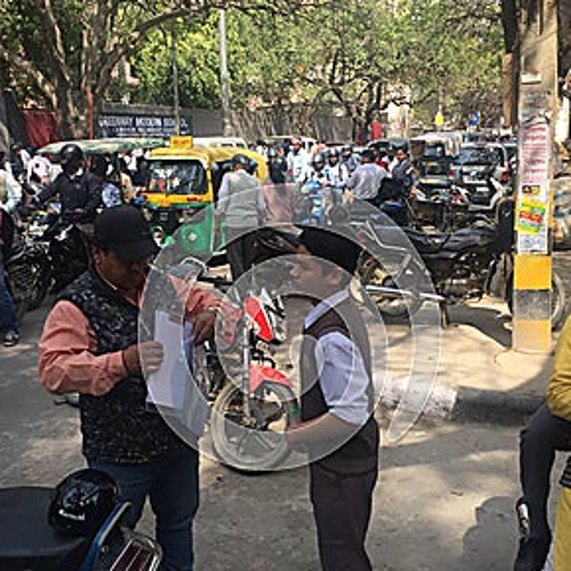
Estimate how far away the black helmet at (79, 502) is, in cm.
252.3
